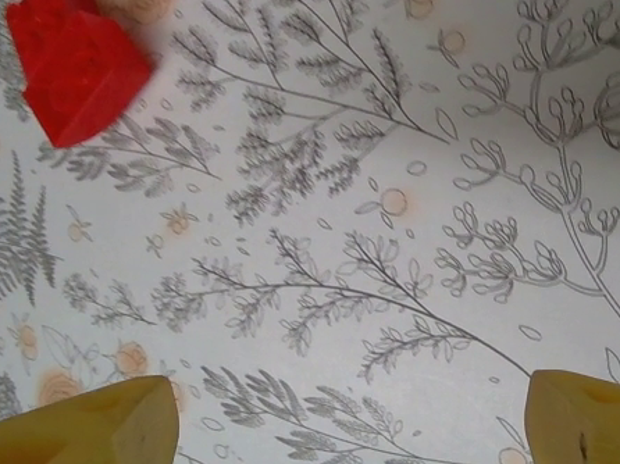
(1) Of the loose red bricks @ (77, 53) and the spot at pixel (63, 356), which one is farther from the camera?
Solution: the spot at pixel (63, 356)
(2) Of the spot at pixel (54, 34) and the spot at pixel (312, 77), which one is farther from the camera?
Solution: the spot at pixel (54, 34)
(3) Estimate the distance between the camera and the spot at pixel (218, 52). Roughly is fine. Spell it out.
Solution: twenty-one centimetres
(4) What distance separates the spot at pixel (259, 345) from the camera? Roughly is fine. Spell it out.
Solution: twenty-two centimetres
(5) Tell me how far into the scene the spot at pixel (184, 68) sits, measured from the camera. Roughly is fine. Spell it out.
Solution: twenty-two centimetres
(6) the depth at the spot at pixel (303, 409)? Roughly is fine. Spell it out.
Solution: twenty-one centimetres
(7) Length of the straight line joining the spot at pixel (312, 77) and the loose red bricks @ (77, 53)? Roughly is fine. Spell it out.
Solution: ten centimetres
